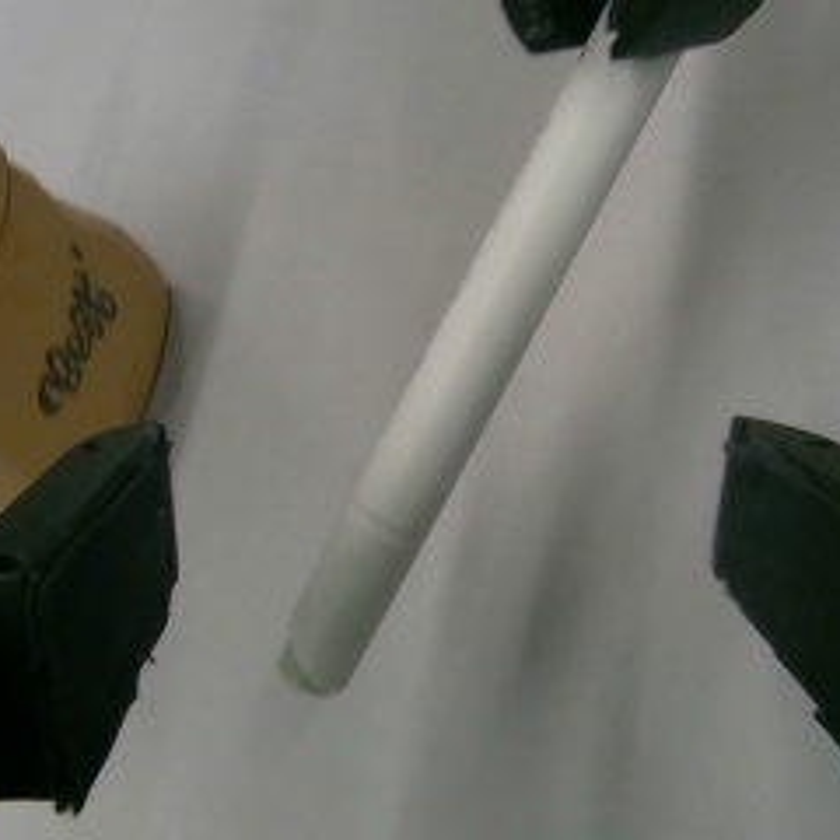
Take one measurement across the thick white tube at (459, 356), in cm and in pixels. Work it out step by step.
True span ≈ 1.2 cm
Edges: (430, 341), (504, 380)
Span in pixels = √((504 − 430)² + (380 − 341)²) = 84 px
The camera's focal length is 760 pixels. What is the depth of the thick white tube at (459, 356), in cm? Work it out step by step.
Distance = focal length × true span / span in pixels = 760 × 1.2 / 84 = 10.9 cm
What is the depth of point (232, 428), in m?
0.192
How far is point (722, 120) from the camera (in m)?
0.165
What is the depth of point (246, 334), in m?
0.200
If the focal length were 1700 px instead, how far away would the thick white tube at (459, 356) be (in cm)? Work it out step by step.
Distance = focal length × true span / span in pixels = 1700 × 1.2 / 84 = 24.3 cm
